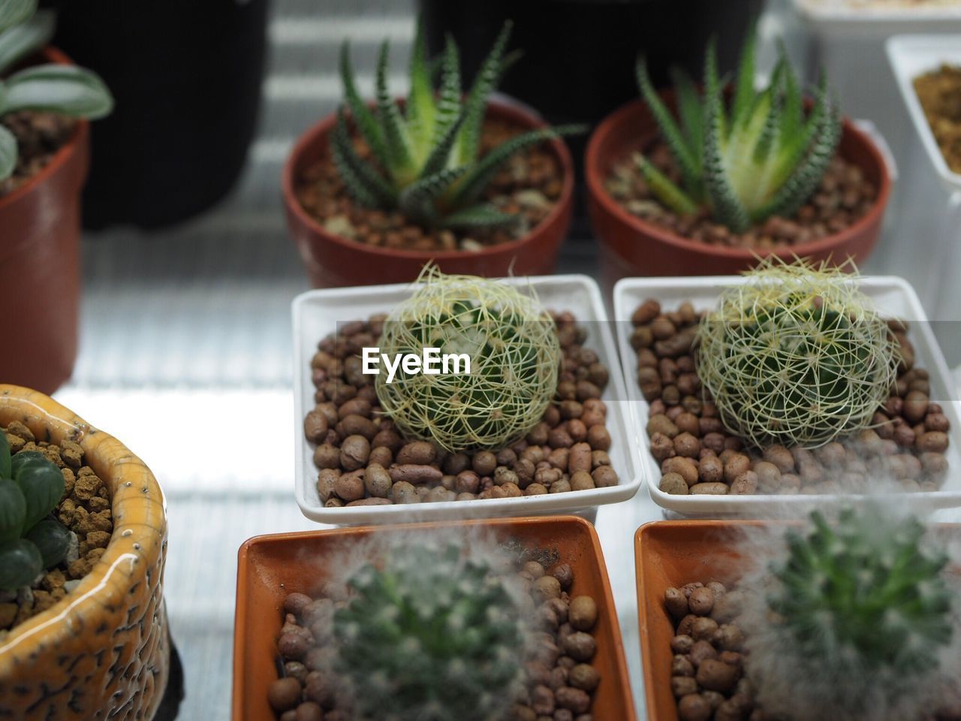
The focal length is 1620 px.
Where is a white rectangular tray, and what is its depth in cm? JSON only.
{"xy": [384, 301], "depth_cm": 41.7}
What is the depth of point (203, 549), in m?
0.420
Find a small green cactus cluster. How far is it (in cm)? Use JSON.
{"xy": [429, 140], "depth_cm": 45.2}
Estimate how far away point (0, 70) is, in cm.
43.5
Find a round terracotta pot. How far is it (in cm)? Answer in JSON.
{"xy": [697, 256], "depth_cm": 42.8}
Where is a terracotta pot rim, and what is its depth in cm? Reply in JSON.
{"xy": [720, 250], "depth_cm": 42.6}
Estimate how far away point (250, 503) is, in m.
0.430
